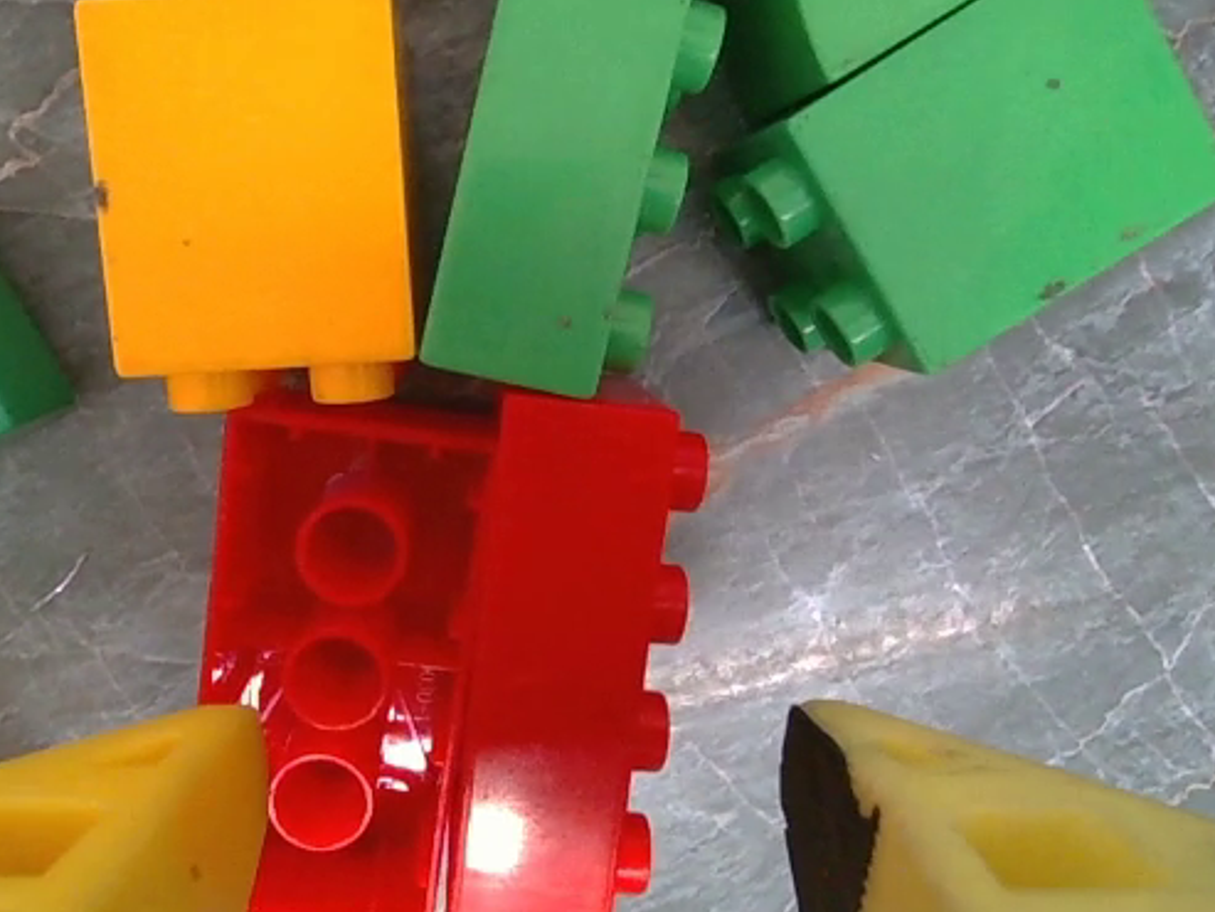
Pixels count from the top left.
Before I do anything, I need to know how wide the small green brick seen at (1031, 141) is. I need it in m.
My estimate is 0.031 metres.
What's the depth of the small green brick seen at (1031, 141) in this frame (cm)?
10.0 centimetres.
